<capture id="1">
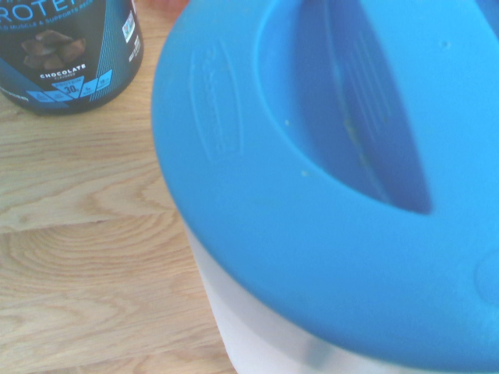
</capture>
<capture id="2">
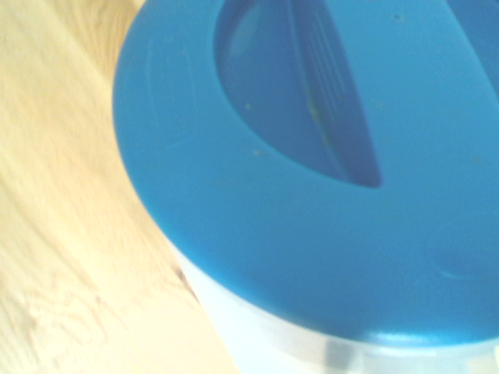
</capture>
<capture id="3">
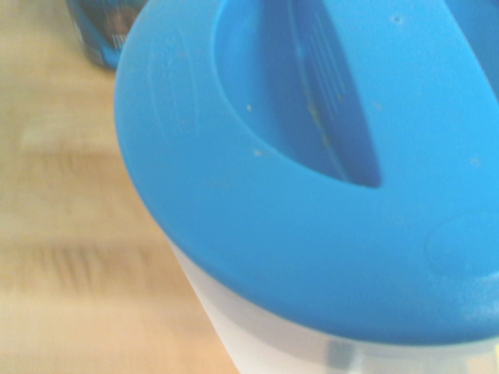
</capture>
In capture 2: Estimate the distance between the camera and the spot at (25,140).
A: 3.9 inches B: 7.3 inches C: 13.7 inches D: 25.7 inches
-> C
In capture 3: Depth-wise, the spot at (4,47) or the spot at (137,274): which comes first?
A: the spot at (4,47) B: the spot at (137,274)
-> B
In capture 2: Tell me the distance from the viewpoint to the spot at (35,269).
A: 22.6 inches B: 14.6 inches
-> B
